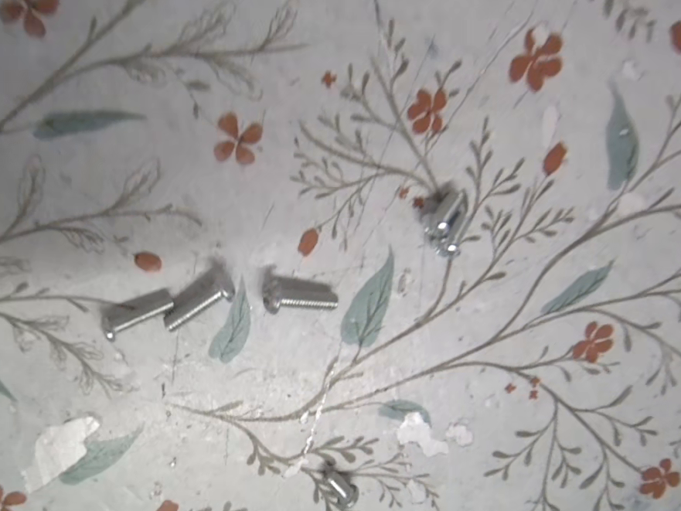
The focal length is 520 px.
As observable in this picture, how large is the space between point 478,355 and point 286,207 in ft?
0.275

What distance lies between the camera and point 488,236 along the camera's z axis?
0.178m

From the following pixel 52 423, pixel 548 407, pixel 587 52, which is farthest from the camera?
pixel 548 407

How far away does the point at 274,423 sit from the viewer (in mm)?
168

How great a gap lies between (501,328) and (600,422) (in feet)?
0.196

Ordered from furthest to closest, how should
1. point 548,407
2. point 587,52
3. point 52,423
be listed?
1. point 548,407
2. point 587,52
3. point 52,423

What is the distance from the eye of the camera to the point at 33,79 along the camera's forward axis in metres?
0.127

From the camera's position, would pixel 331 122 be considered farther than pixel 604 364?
No

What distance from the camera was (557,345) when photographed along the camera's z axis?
19.7cm

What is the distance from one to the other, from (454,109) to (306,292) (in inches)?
2.60

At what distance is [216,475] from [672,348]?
0.170 meters

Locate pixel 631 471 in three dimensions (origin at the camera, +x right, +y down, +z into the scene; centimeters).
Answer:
(11.1, 8.1, 22.3)

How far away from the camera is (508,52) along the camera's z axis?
0.167 m

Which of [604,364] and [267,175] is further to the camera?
[604,364]

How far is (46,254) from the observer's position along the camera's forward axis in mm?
135

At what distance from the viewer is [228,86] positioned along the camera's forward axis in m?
0.143

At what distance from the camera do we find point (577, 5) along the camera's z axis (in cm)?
17.1

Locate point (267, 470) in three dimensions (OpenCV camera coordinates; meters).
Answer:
(-0.026, 0.069, 0.171)

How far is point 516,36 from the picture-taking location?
167mm

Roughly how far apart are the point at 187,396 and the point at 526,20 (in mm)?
144

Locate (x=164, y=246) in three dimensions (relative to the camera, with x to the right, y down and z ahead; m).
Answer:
(-0.052, -0.002, 0.146)

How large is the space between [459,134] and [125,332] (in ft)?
0.375

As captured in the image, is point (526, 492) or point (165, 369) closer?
point (165, 369)
